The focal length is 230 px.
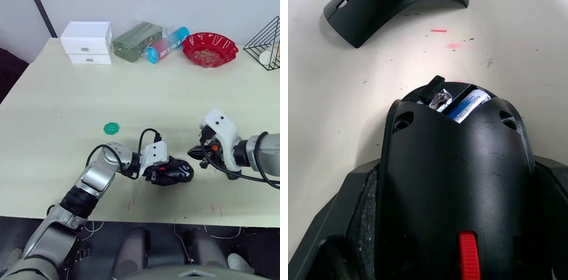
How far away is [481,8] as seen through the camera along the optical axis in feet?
0.57

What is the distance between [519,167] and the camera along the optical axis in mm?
80

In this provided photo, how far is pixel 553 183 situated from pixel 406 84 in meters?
0.09

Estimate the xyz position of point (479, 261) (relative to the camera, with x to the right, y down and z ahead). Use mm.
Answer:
(14, 34, 64)

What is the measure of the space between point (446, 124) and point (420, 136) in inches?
0.43

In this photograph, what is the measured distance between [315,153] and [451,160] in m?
0.07

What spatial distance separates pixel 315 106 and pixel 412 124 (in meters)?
0.07

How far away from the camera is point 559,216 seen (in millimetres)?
66

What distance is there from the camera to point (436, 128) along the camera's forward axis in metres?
0.09

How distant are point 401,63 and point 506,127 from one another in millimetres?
81

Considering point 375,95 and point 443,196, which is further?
point 375,95

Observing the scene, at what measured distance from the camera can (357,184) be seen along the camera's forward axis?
6.9 cm

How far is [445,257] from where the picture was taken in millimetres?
65

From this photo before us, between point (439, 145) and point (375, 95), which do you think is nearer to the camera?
point (439, 145)

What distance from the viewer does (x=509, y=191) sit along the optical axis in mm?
75

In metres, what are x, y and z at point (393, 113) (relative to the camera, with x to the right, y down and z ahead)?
(-0.014, -0.011, 0.096)

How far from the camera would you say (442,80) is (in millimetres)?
107

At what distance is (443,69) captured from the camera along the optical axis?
138 millimetres

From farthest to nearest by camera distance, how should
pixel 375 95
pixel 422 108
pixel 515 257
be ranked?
pixel 375 95 → pixel 422 108 → pixel 515 257

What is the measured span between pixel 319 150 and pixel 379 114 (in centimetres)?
3.4

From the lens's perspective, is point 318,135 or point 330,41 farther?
point 330,41

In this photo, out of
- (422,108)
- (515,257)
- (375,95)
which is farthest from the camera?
(375,95)

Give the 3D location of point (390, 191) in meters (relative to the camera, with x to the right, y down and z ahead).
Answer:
(-0.012, 0.017, 0.076)
